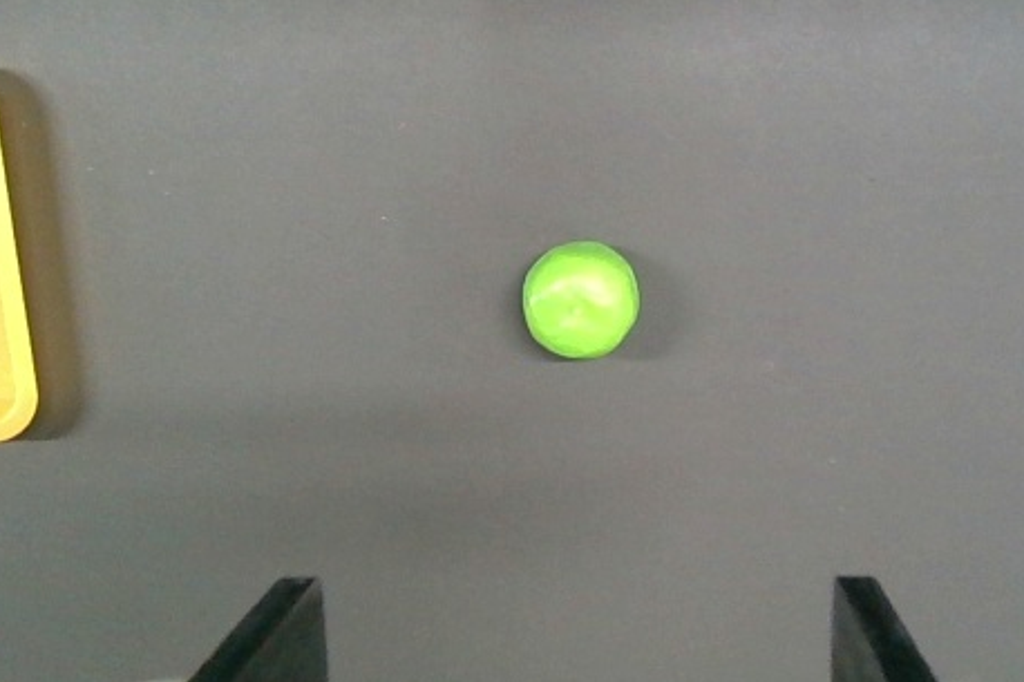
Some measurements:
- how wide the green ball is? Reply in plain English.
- From the image, the width of the green ball is estimated at 73 millimetres.
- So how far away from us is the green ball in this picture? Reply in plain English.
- In this image, the depth of the green ball is roughly 543 millimetres.
